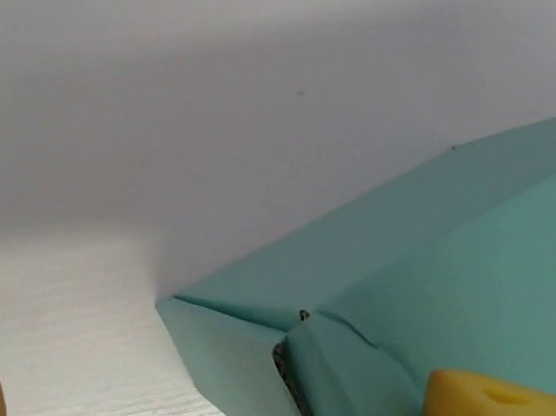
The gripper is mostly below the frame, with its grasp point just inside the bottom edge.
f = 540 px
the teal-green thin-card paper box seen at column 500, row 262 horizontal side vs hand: Right
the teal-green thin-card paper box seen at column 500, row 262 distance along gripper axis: 24mm
